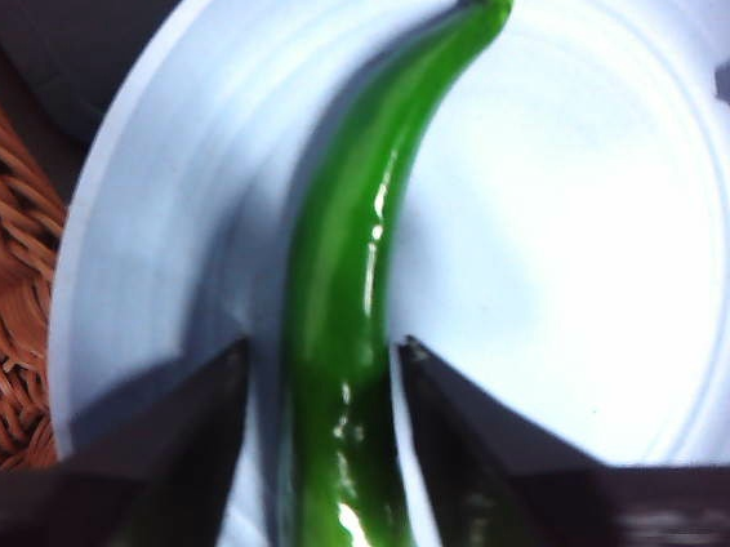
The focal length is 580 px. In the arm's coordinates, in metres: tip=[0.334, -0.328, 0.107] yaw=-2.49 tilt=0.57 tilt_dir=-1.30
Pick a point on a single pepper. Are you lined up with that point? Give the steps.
Single pepper: at (350, 262)
Where the gripper would land: (326, 356)
Gap right in the picture ≈ 0.002 m
Gap up in the picture ≈ 0.020 m
Picture right, in the arm's axes = (cos(yaw), sin(yaw)) = (cos(-2.49), sin(-2.49)) = (-0.795, -0.606)
Picture up, in the arm's axes = (-sin(yaw), cos(yaw)) = (0.606, -0.795)
Move = gap right · picture right + gap up · picture up = 0.002 · (-0.795, -0.606) + 0.020 · (0.606, -0.795) = (0.011, -0.017) m
Target = tip + move = (0.334, -0.328) + (0.011, -0.017) = (0.345, -0.345) m
Length of the move = √(0.011² + (-0.017)²) = 0.02025 m
Lined up (within 0.02 m)? 0.02025 ≥ 0.02, so no
